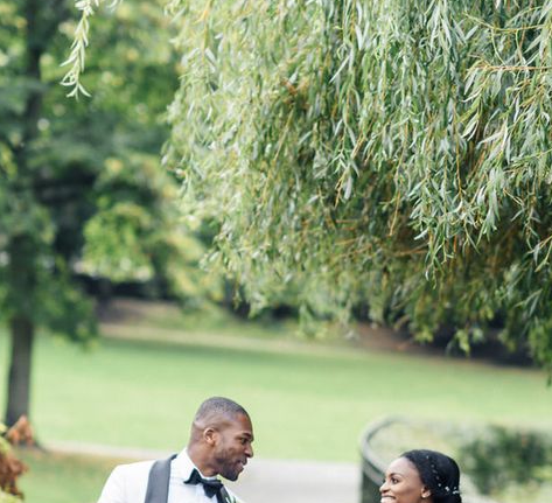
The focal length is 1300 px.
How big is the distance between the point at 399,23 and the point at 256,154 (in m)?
1.46

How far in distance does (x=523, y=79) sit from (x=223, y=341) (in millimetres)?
49031

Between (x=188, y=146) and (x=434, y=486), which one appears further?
(x=188, y=146)

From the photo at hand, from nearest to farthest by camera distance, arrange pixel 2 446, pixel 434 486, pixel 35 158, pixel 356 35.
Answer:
1. pixel 434 486
2. pixel 356 35
3. pixel 2 446
4. pixel 35 158

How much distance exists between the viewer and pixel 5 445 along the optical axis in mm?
9242

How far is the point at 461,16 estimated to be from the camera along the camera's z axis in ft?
19.7

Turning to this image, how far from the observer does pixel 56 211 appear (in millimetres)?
23193

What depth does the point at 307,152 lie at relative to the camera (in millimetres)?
7055

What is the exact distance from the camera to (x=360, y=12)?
20.0ft

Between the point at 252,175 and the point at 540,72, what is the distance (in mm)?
2077

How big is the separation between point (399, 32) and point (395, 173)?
85 cm

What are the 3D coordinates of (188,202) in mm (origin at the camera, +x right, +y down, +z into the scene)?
(-544, -305, 8092)

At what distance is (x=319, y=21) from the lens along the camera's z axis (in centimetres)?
662

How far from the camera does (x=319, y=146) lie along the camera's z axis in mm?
6856

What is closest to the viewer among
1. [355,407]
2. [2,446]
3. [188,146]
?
[188,146]

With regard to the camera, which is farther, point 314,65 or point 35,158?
point 35,158

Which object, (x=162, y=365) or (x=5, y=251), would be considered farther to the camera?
(x=162, y=365)

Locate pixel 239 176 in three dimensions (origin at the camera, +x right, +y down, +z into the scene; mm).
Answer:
(-199, -411, 7136)

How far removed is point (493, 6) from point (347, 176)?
1.09 m

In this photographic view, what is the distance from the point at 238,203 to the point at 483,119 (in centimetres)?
163

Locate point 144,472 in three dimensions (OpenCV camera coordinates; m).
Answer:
(-0.51, 0.85, 5.06)

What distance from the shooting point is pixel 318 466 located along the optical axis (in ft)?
85.0

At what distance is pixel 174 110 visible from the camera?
7829mm
